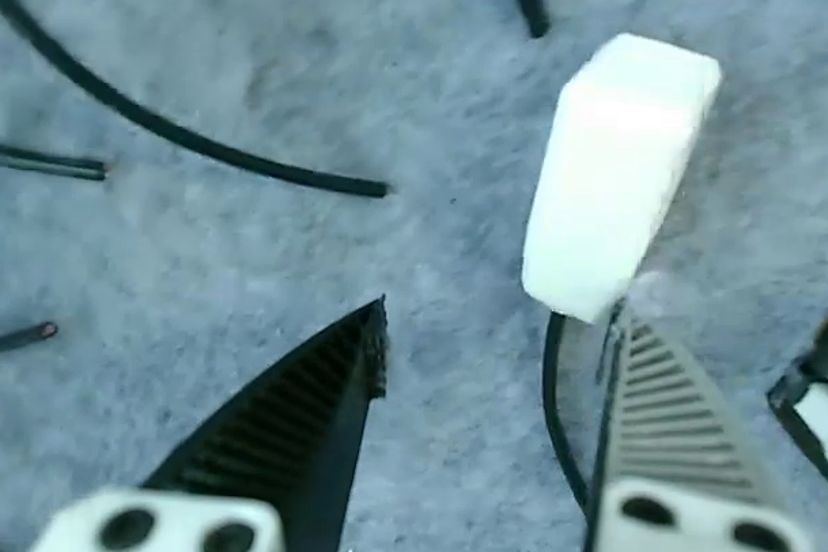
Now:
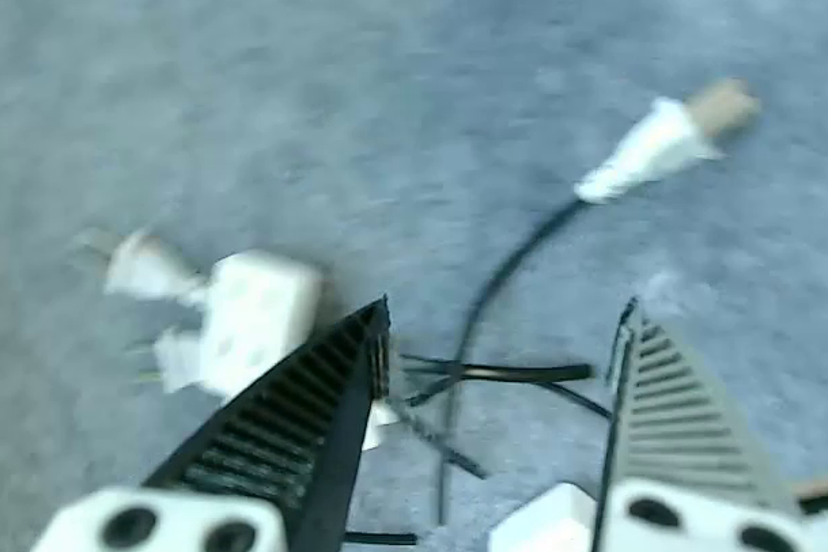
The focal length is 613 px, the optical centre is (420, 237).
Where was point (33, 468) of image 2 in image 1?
out of view
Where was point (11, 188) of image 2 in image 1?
out of view
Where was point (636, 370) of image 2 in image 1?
on the gripper
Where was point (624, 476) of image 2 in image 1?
on the gripper
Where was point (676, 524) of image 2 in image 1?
on the gripper
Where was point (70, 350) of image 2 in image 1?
out of view
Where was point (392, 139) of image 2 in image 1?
out of view
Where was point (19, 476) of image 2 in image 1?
out of view
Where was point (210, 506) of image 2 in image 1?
on the gripper
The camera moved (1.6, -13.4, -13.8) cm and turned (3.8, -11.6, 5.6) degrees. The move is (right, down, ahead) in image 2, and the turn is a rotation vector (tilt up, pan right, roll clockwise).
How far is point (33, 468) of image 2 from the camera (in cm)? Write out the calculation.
Same point in image 1: out of view, so can't triangulate
Depth ≈ 27.9 cm
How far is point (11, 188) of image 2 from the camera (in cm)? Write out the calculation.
Same point in image 1: out of view, so can't triangulate
Depth ≈ 22.1 cm
